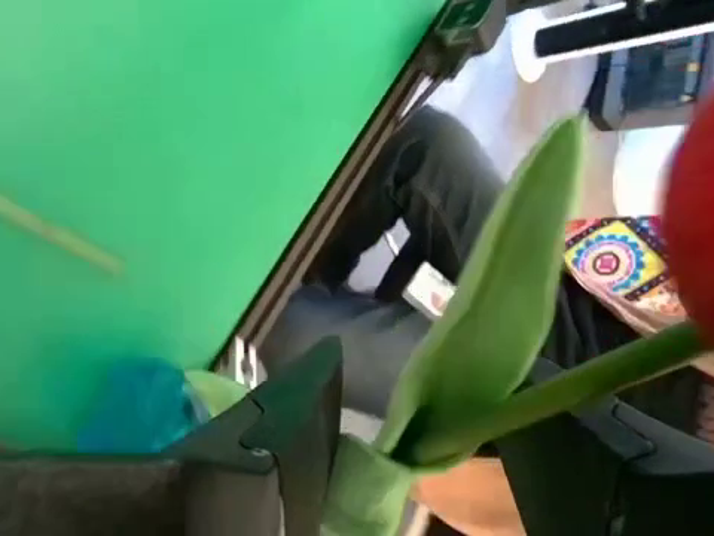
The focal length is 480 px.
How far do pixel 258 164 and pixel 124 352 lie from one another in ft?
0.464

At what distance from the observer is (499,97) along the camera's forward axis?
6.733 feet

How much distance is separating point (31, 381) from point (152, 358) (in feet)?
0.199

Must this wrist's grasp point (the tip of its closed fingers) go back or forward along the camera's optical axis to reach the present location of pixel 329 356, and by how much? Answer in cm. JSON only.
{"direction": "back", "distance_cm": 1.9}

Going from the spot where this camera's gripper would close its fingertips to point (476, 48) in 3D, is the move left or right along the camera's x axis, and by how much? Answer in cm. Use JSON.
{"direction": "right", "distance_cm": 8.7}

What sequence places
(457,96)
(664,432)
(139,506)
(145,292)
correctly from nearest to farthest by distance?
(139,506) < (664,432) < (145,292) < (457,96)

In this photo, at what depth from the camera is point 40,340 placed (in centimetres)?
23.9

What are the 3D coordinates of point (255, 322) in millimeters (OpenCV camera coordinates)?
(-69, 37, 327)

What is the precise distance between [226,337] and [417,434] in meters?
0.247

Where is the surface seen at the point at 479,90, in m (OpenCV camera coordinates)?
(0.493, -0.715, 1.946)

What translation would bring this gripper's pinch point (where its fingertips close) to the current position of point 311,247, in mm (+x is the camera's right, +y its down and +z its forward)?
(-43, -35, 246)

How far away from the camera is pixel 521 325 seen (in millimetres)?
77

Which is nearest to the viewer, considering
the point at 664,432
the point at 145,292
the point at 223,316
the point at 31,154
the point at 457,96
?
the point at 664,432

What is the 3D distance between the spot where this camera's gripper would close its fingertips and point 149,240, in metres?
0.211

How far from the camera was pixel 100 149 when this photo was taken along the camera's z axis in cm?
25.0

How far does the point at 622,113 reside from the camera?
271.6 cm

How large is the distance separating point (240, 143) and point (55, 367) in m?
0.165

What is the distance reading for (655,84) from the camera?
8.517ft

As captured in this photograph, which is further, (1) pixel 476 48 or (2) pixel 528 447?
(1) pixel 476 48

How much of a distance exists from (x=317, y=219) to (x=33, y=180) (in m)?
0.179

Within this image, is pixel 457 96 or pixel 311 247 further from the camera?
pixel 457 96

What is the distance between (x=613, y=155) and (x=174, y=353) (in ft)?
10.934

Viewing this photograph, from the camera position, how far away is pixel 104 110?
25.0 cm

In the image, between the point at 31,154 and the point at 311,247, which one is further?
the point at 311,247

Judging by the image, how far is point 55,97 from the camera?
234 mm

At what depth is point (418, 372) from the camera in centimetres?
8.3

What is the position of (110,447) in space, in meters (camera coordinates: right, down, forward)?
(-0.128, 0.093, 0.247)
